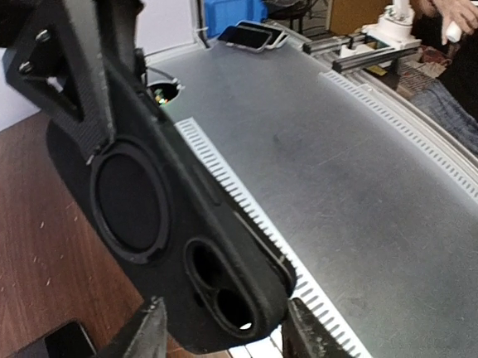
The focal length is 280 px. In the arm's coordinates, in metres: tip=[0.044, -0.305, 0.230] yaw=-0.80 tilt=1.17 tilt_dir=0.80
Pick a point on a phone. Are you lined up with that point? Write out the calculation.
Phone: pixel (68, 341)
Going straight down, the gripper lands at: (226, 319)
Gap right in the picture ≈ -0.201 m
Gap up in the picture ≈ -0.004 m
Picture right, in the arm's axes = (cos(yaw), sin(yaw)) = (cos(-0.80), sin(-0.80)) = (0.697, -0.717)
Picture up, in the arm's axes = (-sin(yaw), cos(yaw)) = (0.717, 0.697)
Move = gap right * picture right + gap up * picture up = -0.201 * (0.697, -0.717) + (-0.004) * (0.717, 0.697) = (-0.143, 0.141) m
Goal = tip + move = (0.044, -0.305) + (-0.143, 0.141) = (-0.099, -0.164) m
Length of the move = sqrt((-0.143)^2 + 0.141^2) = 0.201 m
Lined up (within 0.02 m)? 0.201 >= 0.02, so no
